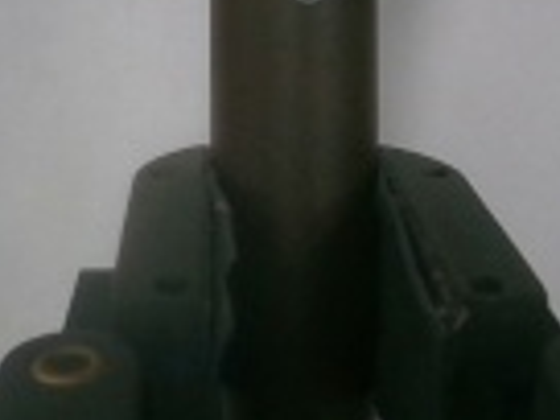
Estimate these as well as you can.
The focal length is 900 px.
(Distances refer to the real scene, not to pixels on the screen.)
I'd like to know the distance between the point at (183, 22) and the point at (30, 154). Reply in plain English. Roughly 0.047 meters.
How much distance separates the camera from the point at (183, 22)? Reply in plain English. Close to 0.206 meters.
Say which is more distant from the camera: the point at (479, 319) or the point at (30, 154). Reply in plain English. The point at (30, 154), I'd say.
Along the viewing direction, how far away is the point at (475, 199)? Reply in plain English. About 0.087 meters.
How far does the point at (92, 253) lie from the point of view of this shot? Reply in plain English. The point at (92, 253) sits about 0.191 meters away.
Report the depth value at the point at (455, 100). Reply in plain English. Approximately 0.209 meters.
